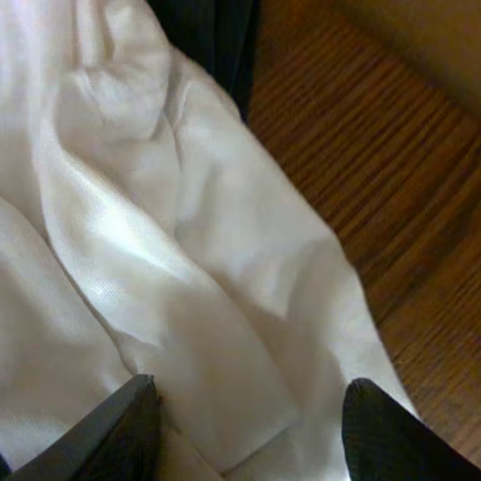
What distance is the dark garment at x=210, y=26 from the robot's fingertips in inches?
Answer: About 4.3 inches.
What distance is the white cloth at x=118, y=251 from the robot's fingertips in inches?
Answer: About 1.9 inches.
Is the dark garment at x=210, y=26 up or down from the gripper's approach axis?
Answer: Up.
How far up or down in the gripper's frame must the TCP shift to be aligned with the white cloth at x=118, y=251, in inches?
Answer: 0.9 inches up.
